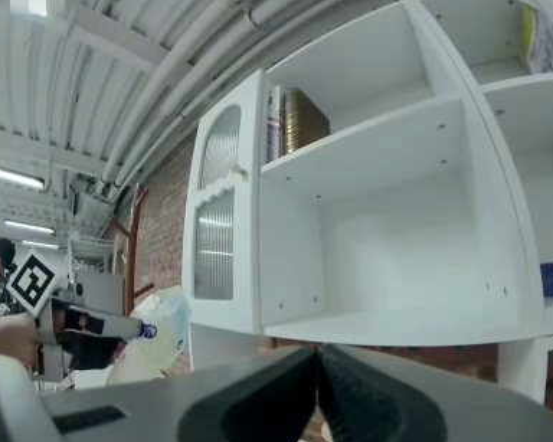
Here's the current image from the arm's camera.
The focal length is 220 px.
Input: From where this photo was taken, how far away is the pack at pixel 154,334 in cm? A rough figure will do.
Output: 28 centimeters.
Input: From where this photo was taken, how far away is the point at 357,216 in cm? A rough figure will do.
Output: 53 centimeters.
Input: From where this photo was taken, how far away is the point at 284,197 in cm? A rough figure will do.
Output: 50 centimeters.
